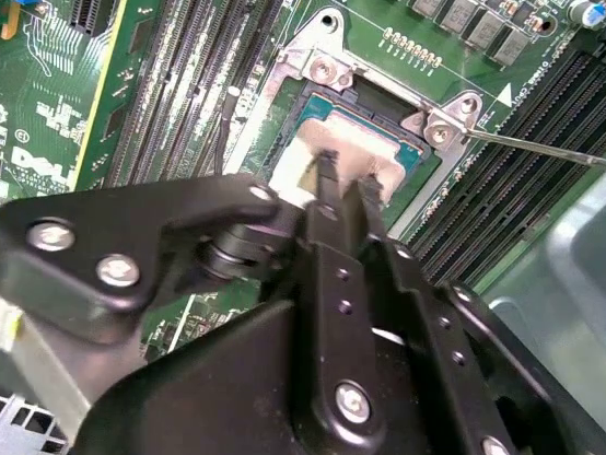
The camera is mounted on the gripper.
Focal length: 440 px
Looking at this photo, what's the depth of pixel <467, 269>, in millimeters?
189 mm

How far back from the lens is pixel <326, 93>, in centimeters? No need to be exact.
15 cm

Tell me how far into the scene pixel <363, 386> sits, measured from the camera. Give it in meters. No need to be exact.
0.07 m

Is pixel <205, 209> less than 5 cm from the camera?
no

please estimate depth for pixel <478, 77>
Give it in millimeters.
146 mm

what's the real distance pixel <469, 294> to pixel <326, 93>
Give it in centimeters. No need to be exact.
8 cm

